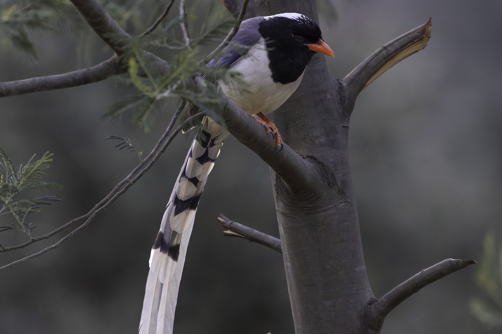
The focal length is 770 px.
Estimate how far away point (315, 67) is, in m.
0.847
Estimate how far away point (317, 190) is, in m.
0.780
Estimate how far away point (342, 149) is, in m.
0.818
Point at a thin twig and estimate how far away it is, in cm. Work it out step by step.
Location: (412, 287)
Opposite edges: (369, 314), (474, 260)
Apparent size = sqrt((474 - 369)^2 + (314 - 260)^2) = 118 px
Actual size ≈ 11.0 cm
Distance = focal length * actual size / apparent size = 770 * 11.0 / 118 = 71.8 cm
